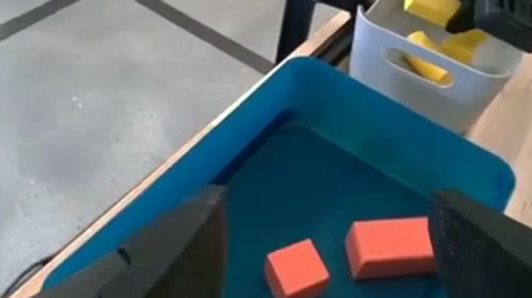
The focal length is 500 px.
From the wrist cam's point of view, where is the red block at pixel (x=389, y=249) relative to the gripper's aim, horizontally and vertically (cm)?

right by 5.3; down by 13.2

Work out how the tool tip must move in its own frame to touch the yellow block at pixel (x=431, y=0). (Unit: cm)

right by 11.4; up by 0.9; forward by 36.3

Robot, how far forward along the gripper's pointing direction is the red block at pixel (x=389, y=249) from your fingertips (cm)? Leave out the unit.

18.2

